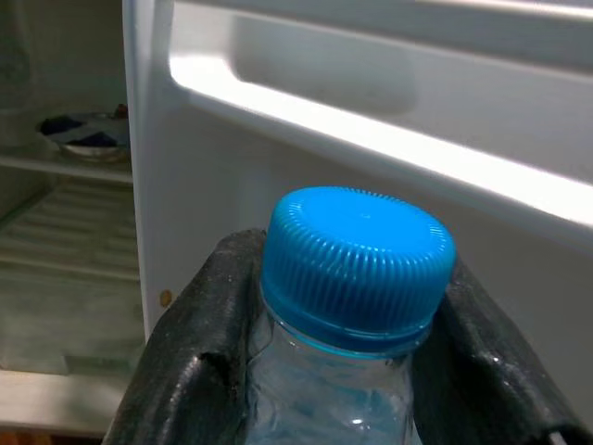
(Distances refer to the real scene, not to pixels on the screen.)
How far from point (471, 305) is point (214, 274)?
4.6 centimetres

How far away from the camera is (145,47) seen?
172 millimetres

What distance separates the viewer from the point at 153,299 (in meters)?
0.254

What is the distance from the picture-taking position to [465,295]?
66 mm

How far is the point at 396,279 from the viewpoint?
56mm

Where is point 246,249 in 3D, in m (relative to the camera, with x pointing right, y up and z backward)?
(-0.010, -0.007, -0.076)

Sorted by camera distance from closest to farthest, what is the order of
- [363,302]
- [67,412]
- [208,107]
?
[363,302] < [208,107] < [67,412]

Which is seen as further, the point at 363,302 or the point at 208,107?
the point at 208,107

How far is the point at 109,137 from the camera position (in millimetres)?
496

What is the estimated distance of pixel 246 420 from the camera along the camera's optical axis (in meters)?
0.069

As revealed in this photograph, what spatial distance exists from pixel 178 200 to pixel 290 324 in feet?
0.558

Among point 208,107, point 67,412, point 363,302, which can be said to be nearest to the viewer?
point 363,302

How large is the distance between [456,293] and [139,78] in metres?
0.172

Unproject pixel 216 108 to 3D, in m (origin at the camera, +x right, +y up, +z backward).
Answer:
(-0.037, 0.053, -0.179)

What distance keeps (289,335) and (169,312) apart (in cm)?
2.2

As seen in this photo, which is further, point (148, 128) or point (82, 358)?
point (82, 358)

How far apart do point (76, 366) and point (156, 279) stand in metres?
0.548

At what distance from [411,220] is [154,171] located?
169 millimetres

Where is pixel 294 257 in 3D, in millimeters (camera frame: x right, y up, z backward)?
(0, -6, -60)

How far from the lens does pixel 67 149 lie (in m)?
0.466

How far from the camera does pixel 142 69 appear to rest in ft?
0.578

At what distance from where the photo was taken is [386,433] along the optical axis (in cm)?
6.8

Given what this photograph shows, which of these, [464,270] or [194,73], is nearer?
[464,270]
